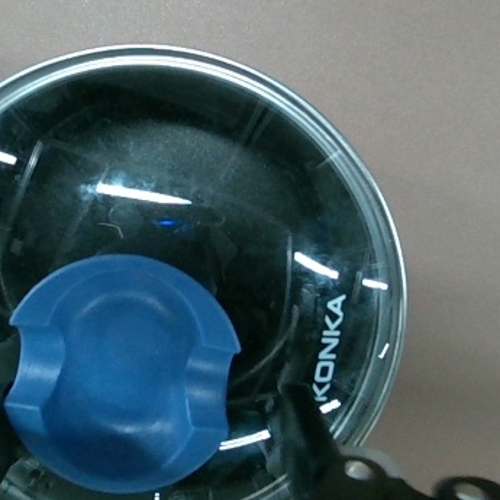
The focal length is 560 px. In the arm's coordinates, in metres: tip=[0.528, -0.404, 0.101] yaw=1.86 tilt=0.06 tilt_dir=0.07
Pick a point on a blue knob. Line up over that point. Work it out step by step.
Blue knob: pixel (128, 345)
Spot straight below the gripper: (150, 404)
Offset right in the picture ≈ -0.003 m
Offset up in the picture ≈ 0.028 m
Picture right, in the arm's axes = (cos(yaw), sin(yaw)) = (cos(1.86), sin(1.86)) = (-0.285, 0.958)
Picture up, in the arm's axes = (-sin(yaw), cos(yaw)) = (-0.958, -0.285)
Move = offset right × picture right + offset up × picture up = -0.003 × (-0.285, 0.958) + 0.028 × (-0.958, -0.285) = (-0.026, -0.011) m
New position = tip + move = (0.528, -0.404) + (-0.026, -0.011) = (0.502, -0.415) m
Length of the move = √((-0.026)² + (-0.011)²) = 0.028 m
Lined up already (within 0.02 m)? 0.028 ≥ 0.02, so no
